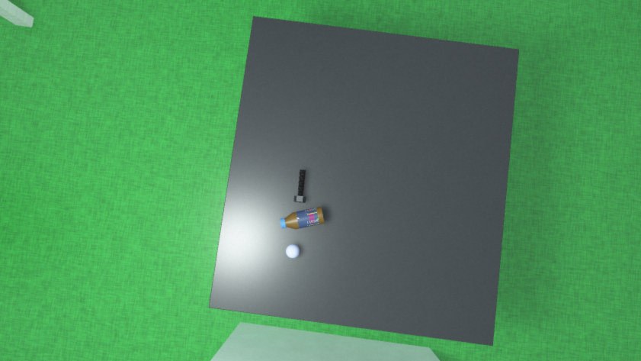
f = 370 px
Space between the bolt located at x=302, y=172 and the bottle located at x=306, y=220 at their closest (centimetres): 2.2 centimeters
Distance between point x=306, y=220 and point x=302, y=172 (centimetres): 14.5 centimeters
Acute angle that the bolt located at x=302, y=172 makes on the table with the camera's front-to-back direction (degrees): 10°
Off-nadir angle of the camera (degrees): 5°
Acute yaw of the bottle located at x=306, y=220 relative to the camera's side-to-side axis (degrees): 12°
